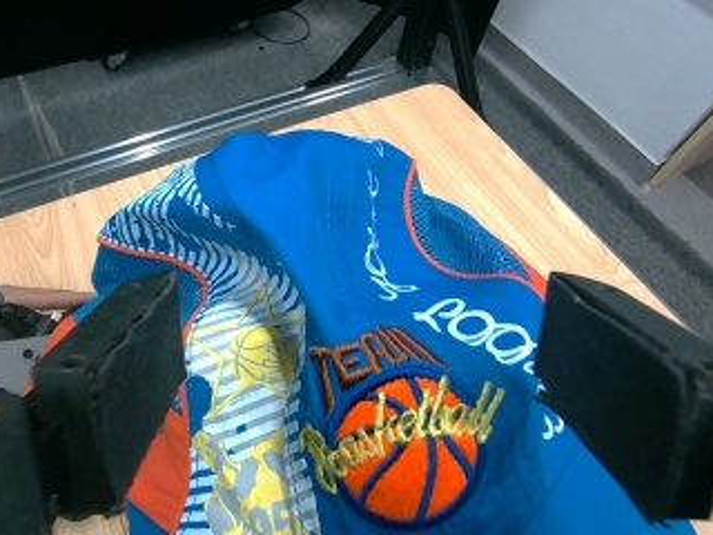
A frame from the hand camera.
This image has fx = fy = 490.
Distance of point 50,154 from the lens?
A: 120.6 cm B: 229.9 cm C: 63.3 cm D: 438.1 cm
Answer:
A
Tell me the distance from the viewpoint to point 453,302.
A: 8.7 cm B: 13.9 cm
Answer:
B
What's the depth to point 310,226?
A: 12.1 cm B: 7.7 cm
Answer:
A
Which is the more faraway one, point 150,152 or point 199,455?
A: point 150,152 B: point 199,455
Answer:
A
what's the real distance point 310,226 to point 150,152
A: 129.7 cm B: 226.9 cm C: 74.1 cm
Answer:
A
